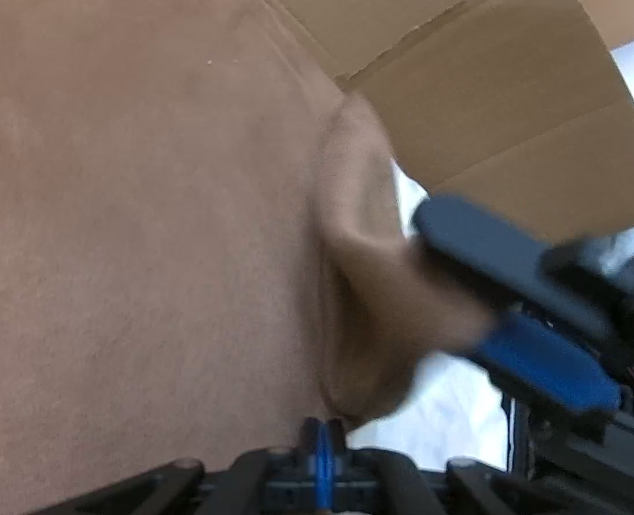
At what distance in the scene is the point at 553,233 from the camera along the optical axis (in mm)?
339

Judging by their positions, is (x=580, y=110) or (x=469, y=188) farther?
(x=469, y=188)

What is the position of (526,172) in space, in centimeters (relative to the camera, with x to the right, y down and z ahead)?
(17.0, -7.5, 31.6)

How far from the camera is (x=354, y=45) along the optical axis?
296 mm

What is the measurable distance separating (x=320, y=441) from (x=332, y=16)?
0.952 feet

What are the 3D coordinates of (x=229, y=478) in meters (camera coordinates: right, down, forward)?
(-0.018, 0.045, 0.077)

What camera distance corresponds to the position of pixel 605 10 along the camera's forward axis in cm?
43.9

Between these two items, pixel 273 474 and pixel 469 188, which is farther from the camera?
pixel 469 188

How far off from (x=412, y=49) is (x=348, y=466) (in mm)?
292

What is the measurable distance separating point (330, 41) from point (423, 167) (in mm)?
128

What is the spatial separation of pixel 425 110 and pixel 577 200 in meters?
0.150

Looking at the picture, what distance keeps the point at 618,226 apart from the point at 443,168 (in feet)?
0.555

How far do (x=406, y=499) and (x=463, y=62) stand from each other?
30.6 cm

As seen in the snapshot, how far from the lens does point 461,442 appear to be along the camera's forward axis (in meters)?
0.218

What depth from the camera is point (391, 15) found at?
273 mm

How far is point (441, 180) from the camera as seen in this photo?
34.7 centimetres

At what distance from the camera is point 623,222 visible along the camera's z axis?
0.307 metres

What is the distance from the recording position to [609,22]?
1.468ft

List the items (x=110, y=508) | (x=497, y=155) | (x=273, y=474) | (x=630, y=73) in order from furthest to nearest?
(x=630, y=73) > (x=497, y=155) > (x=273, y=474) > (x=110, y=508)

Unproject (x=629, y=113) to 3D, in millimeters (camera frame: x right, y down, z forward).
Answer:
(240, -124, 254)

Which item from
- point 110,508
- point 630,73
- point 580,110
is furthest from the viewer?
point 630,73

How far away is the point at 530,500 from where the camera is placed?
6.8cm

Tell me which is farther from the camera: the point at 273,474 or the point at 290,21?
the point at 290,21
